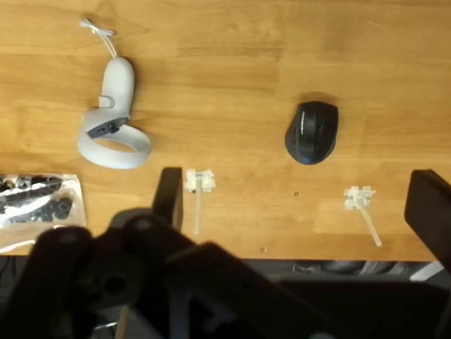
Operator: the mouse how wide
Use millimetres. Answer in a sentence.
Robot: I'd say 66 millimetres.
